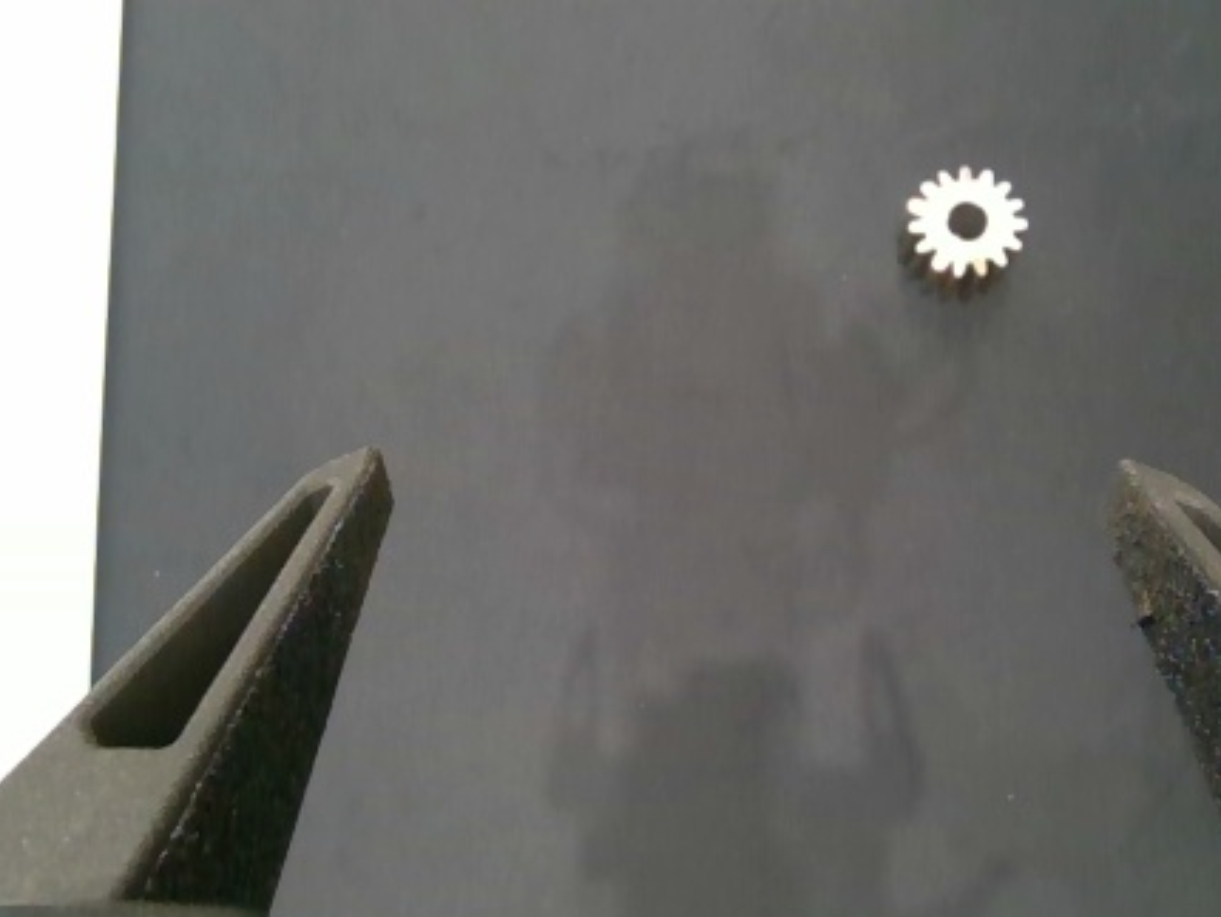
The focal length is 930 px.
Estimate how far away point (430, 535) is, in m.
0.361
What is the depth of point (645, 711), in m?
0.347
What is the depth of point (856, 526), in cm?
34.9
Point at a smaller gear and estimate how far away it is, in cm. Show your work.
Pixel: (964, 237)
Edges: (966, 168), (966, 285)
Span in the image = 285 − 168 = 117 px
True span ≈ 4.3 cm
Depth = focal length × true span / span in the image = 930 × 4.3 / 117 = 34.2 cm
